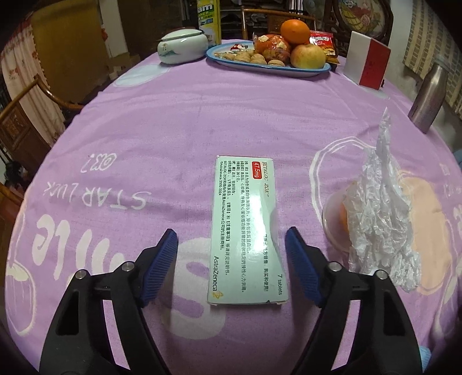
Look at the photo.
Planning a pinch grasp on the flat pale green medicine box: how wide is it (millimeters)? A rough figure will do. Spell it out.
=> forty-eight millimetres
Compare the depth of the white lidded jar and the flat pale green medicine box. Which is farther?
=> the white lidded jar
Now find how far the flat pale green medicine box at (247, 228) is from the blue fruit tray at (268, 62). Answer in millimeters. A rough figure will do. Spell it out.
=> three hundred twenty-four millimetres
